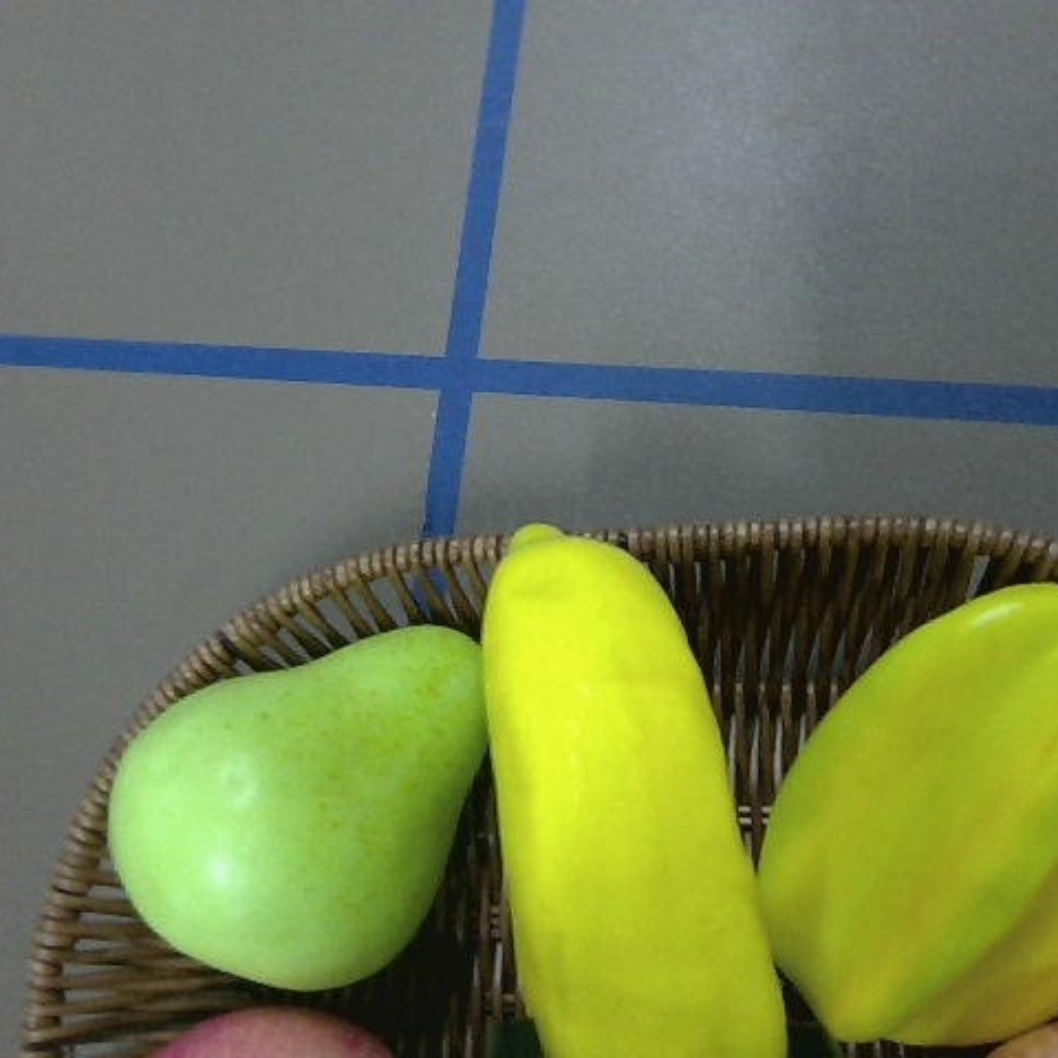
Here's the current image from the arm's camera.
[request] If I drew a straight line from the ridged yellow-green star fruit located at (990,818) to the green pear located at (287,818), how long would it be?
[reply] approx. 134mm
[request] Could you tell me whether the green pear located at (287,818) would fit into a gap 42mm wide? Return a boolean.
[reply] false
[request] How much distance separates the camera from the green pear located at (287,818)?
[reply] approx. 203mm
